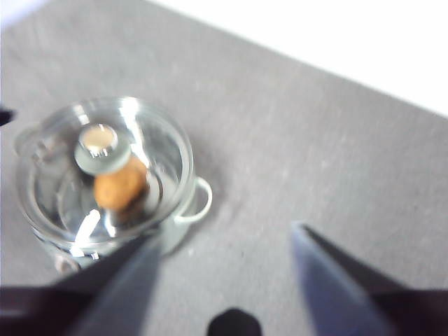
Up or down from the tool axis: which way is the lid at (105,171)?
down
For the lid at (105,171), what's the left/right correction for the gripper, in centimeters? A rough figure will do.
16 cm to the left
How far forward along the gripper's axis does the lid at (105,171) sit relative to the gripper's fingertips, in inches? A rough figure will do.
10 in
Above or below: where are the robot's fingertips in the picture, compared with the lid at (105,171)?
below
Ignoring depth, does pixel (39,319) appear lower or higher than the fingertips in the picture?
lower
